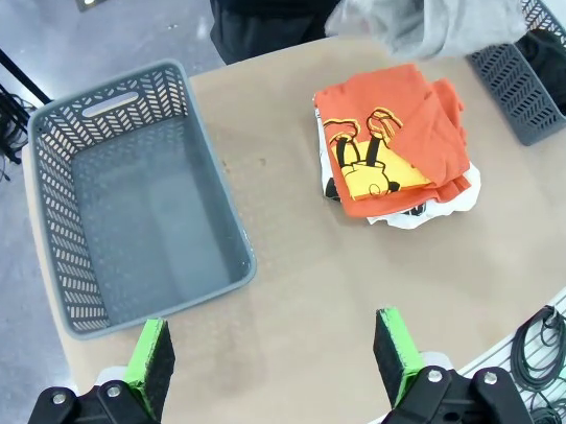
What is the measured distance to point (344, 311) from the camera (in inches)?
19.75

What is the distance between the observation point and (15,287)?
4.117 ft

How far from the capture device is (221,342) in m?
0.478

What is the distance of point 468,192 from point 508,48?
10.99 inches

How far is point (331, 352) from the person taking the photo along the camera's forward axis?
48.5cm

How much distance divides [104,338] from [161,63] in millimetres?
380

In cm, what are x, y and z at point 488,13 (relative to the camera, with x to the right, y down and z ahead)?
(19.9, -18.8, 28.8)

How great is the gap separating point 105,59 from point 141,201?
57.10 inches

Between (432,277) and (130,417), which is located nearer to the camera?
(130,417)

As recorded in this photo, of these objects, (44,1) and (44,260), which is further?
(44,1)

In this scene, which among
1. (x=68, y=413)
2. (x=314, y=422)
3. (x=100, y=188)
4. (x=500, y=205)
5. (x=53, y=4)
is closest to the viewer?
(x=68, y=413)

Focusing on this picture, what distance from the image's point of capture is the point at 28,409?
111.7cm

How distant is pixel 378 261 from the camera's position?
525 mm

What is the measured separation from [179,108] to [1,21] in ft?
7.178

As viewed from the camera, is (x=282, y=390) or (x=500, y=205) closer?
(x=282, y=390)

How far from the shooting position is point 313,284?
509 millimetres

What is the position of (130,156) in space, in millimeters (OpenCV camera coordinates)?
(-231, -84, 535)

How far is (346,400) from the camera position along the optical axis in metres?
0.467

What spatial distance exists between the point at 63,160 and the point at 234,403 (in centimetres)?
42.6

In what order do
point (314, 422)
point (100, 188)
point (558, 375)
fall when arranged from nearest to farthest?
point (314, 422) → point (100, 188) → point (558, 375)

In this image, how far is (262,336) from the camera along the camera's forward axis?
48.4cm

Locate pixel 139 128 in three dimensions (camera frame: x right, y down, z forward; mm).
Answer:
(-223, -129, 549)

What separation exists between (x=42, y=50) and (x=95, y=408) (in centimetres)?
214.6
